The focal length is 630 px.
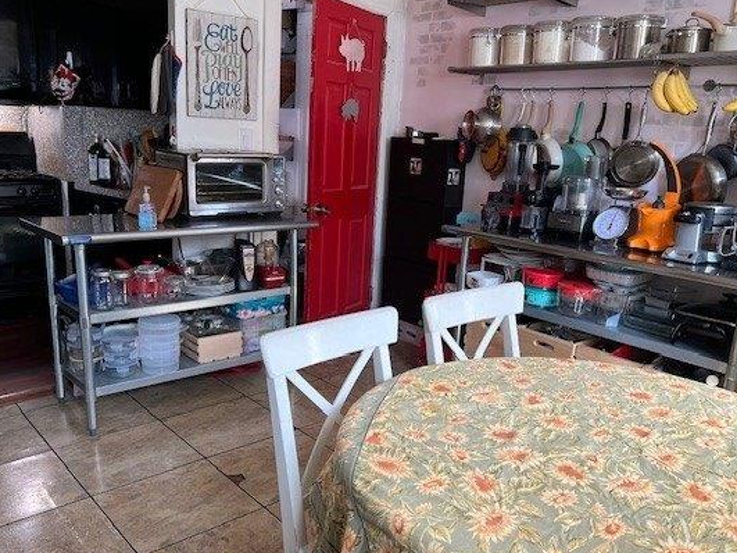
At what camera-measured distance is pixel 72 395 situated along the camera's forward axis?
3.24 metres

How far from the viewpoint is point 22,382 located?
3.38m

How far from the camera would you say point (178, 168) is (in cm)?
312

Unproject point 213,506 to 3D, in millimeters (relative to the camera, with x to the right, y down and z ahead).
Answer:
(-589, 871, 2355)

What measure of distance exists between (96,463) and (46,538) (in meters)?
0.51

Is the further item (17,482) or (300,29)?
(300,29)

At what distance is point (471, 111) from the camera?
395 cm

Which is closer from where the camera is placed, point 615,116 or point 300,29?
point 615,116

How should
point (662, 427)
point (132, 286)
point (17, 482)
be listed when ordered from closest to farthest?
point (662, 427)
point (17, 482)
point (132, 286)

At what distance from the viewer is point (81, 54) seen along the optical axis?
432 cm

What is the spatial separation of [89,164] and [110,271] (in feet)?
5.37

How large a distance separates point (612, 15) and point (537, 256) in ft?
4.34

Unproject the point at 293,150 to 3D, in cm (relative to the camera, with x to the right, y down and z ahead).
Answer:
(-56, -93, 469)

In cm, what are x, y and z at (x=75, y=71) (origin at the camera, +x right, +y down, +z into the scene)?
(-198, -138, 430)

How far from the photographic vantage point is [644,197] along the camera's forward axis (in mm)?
3221

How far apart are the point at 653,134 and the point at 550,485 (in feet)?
8.70

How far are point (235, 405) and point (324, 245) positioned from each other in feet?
4.38

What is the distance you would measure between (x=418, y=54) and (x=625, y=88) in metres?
1.59

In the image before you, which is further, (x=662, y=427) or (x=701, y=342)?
(x=701, y=342)

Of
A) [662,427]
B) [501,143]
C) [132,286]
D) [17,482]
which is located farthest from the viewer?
[501,143]

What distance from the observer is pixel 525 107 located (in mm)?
3771

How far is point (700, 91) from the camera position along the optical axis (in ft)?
9.96

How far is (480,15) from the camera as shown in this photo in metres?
3.98
